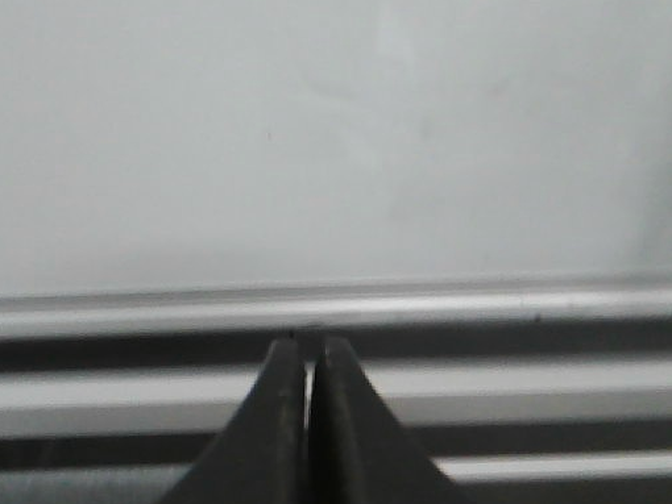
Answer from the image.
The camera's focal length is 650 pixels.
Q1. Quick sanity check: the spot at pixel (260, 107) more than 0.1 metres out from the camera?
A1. Yes.

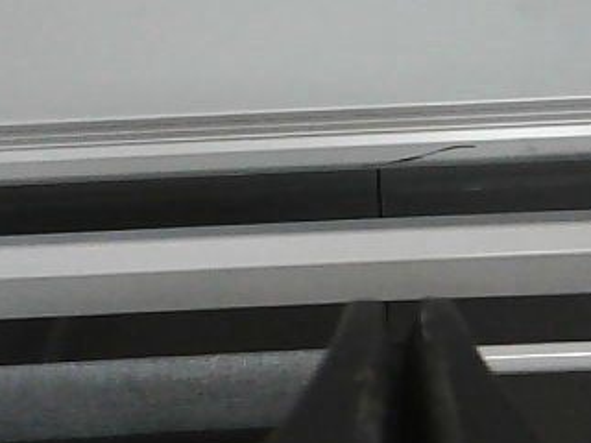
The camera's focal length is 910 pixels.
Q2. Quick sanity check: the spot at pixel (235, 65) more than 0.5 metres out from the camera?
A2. No.

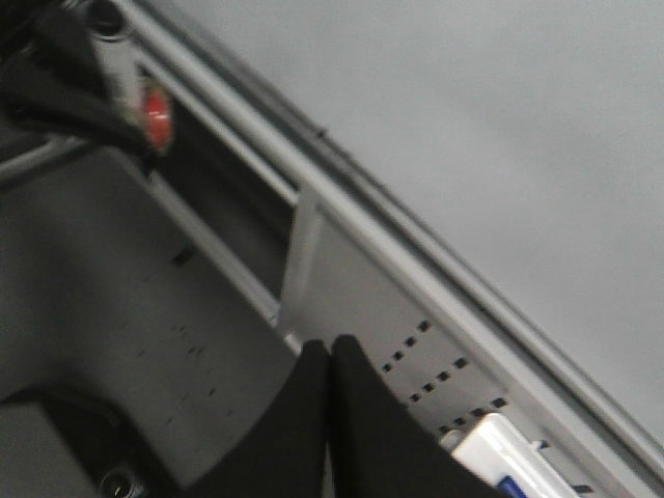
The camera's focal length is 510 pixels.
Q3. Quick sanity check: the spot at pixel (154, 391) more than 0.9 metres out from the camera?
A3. Yes.

